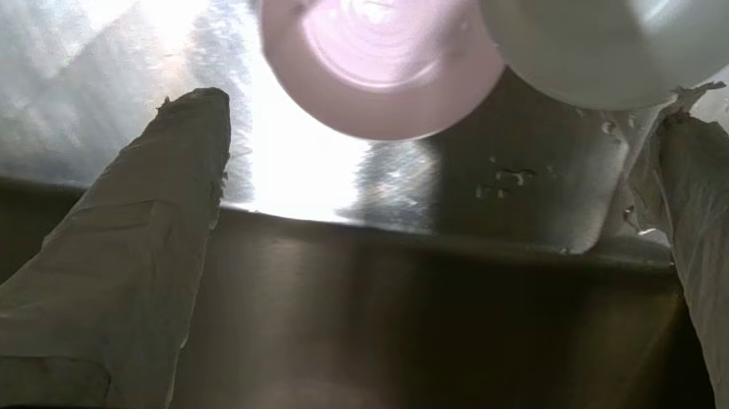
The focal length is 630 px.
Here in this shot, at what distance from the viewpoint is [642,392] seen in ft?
1.099

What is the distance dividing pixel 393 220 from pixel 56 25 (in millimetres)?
213

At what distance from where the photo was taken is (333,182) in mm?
376

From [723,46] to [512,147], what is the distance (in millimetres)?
130

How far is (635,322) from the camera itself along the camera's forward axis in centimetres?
36.8

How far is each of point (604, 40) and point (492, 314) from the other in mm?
164

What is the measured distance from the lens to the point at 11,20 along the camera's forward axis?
12.69 inches

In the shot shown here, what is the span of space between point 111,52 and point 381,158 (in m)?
0.156

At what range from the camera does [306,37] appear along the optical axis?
1.057ft

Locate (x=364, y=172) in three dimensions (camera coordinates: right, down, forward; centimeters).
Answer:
(0.0, -1.9, 37.1)

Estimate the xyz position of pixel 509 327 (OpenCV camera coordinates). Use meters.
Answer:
(0.080, 0.068, 0.356)

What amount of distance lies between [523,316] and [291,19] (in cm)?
20.7

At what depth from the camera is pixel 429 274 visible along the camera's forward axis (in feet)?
1.236

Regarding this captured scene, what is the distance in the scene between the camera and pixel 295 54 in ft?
1.066

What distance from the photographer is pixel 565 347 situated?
35.0 centimetres

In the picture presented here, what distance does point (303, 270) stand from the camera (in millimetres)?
366

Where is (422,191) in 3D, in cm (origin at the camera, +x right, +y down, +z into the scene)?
(3.5, -0.8, 37.6)

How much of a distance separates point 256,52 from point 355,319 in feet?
0.500
